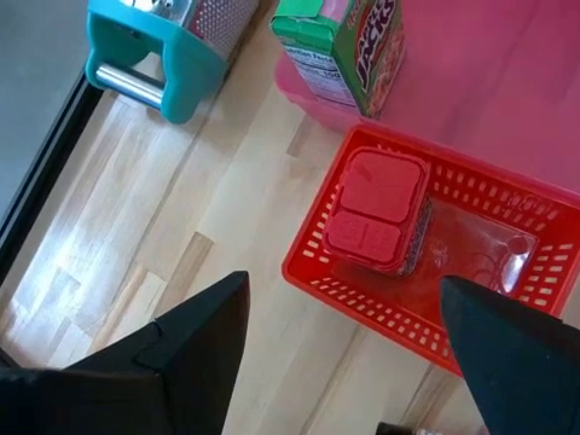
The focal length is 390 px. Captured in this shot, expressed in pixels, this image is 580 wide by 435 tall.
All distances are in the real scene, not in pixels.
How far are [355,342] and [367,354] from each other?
12mm

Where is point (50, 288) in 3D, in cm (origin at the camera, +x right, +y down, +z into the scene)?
(-23.9, 7.1, 40.0)

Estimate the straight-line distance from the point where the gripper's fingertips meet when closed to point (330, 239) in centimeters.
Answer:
11.1

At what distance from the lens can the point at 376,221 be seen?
8.31 inches

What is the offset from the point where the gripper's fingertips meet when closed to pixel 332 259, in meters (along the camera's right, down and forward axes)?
(0.015, 0.010, 0.171)

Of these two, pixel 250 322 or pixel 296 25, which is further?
pixel 250 322

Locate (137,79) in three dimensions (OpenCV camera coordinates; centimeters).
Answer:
(-13.3, -12.1, 34.9)

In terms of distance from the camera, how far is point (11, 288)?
16.49 inches

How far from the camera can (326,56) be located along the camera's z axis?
0.22 m

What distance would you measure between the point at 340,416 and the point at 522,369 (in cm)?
23.8

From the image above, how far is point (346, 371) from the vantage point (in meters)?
0.28

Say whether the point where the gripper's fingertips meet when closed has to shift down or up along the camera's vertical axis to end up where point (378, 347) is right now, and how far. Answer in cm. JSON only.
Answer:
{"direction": "down", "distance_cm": 7.4}

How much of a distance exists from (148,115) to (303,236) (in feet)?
0.78

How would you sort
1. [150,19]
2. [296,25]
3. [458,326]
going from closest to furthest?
[458,326] < [296,25] < [150,19]

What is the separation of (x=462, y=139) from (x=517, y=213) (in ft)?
0.24

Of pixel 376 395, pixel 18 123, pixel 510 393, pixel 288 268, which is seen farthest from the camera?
pixel 18 123

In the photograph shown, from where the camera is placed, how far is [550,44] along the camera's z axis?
0.28 meters

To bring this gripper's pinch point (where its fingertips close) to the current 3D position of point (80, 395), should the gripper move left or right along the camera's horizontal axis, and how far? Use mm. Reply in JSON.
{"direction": "left", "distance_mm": 38}

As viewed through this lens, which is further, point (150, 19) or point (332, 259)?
point (150, 19)

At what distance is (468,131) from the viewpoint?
0.933ft

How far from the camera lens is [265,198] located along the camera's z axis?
33.3 cm

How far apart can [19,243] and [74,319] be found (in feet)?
0.37

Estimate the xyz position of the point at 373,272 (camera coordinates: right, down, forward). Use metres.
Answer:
(0.062, 0.040, 0.285)

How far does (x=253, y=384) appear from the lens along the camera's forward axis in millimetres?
306

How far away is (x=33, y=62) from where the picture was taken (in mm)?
1593

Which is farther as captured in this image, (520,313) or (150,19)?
(150,19)

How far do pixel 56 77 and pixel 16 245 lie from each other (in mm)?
1371
